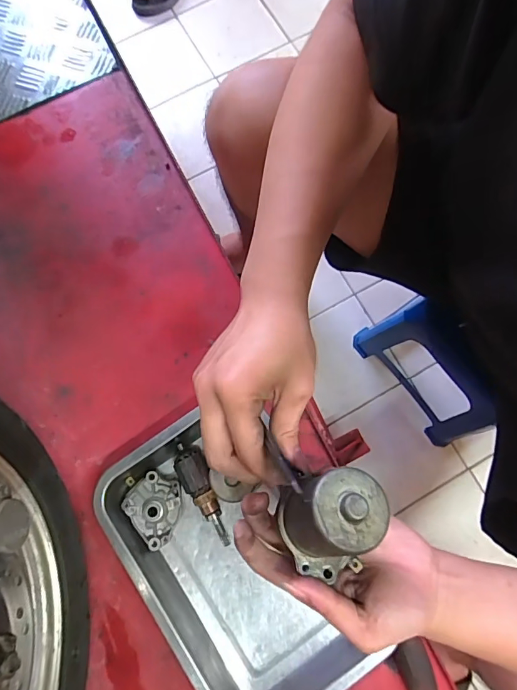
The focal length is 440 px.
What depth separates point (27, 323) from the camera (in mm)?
552

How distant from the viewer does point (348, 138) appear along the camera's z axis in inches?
12.88

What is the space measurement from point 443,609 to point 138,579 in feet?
0.998

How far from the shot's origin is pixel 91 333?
0.540 metres

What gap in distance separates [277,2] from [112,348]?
3.044 ft

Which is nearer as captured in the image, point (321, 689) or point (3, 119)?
point (321, 689)

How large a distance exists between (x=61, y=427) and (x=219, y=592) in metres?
0.265

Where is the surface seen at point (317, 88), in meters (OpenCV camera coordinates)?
(0.042, -0.185, 0.317)

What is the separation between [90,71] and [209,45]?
0.459m

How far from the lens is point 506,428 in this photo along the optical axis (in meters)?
0.467

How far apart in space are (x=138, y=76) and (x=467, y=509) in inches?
43.10

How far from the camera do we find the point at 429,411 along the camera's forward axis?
0.806 meters

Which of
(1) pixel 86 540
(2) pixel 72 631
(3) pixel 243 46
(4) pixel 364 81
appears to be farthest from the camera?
(3) pixel 243 46

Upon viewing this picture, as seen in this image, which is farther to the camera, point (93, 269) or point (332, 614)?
point (93, 269)

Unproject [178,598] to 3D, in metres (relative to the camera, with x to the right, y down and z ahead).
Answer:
(-0.087, 0.275, 0.476)

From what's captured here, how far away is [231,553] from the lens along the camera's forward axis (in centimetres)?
50.0

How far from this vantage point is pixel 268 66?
398 mm

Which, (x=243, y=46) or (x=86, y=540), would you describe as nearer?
(x=86, y=540)

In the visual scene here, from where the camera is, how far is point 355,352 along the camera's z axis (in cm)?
87.5

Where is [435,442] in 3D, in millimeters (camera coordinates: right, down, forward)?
(338, 187, 835)

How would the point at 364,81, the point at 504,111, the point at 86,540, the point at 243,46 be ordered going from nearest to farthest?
1. the point at 504,111
2. the point at 364,81
3. the point at 86,540
4. the point at 243,46

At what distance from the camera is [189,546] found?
1.638 feet

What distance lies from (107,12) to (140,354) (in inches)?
34.39
